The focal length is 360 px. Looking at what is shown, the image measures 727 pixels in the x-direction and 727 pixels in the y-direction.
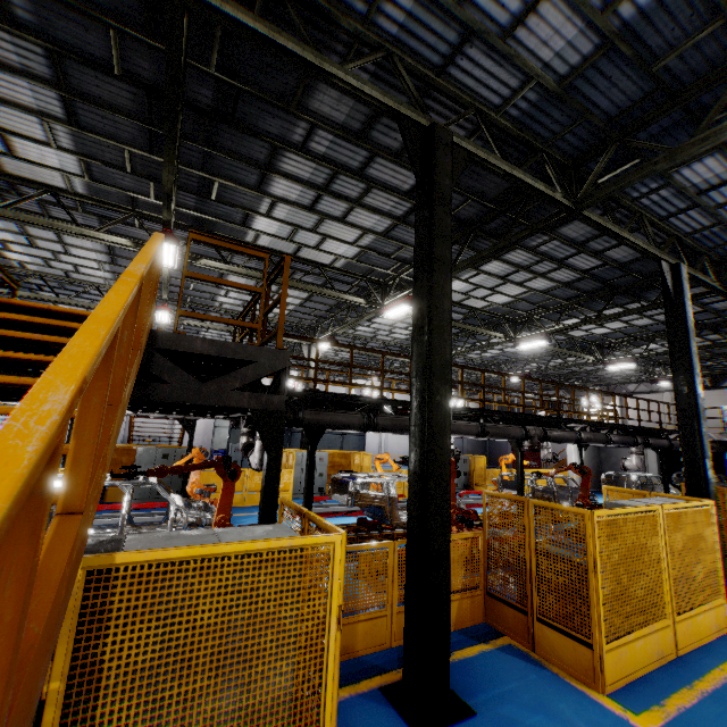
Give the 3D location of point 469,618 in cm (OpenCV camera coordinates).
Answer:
(185, 443, 632)

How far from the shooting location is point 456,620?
6.18m

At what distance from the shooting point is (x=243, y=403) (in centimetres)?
448

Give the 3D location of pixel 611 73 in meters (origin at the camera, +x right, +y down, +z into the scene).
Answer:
(4.08, -4.78, 5.98)

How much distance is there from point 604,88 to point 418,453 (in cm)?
697

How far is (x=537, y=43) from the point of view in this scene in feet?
18.4

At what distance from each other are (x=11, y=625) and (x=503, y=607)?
7.10m

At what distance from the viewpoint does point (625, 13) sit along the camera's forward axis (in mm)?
5145

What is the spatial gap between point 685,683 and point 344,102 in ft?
34.8

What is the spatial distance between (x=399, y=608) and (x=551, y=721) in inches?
87.2

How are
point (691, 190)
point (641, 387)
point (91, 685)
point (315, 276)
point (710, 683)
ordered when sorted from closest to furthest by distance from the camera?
point (91, 685), point (710, 683), point (691, 190), point (315, 276), point (641, 387)

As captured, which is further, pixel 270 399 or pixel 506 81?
pixel 506 81

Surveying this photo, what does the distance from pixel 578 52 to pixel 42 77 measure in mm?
9231

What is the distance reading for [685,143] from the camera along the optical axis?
19.9 feet

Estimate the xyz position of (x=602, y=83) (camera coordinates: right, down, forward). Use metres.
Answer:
(4.05, -4.74, 6.16)

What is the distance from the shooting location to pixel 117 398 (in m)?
2.31

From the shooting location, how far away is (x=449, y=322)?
5227mm

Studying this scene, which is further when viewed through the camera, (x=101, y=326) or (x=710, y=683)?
(x=710, y=683)

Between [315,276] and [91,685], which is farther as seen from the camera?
[315,276]

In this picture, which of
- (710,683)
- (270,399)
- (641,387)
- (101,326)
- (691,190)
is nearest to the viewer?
(101,326)

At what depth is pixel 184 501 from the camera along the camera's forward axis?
9.89m

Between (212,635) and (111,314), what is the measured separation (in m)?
2.52

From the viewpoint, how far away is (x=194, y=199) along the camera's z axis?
32.4 ft
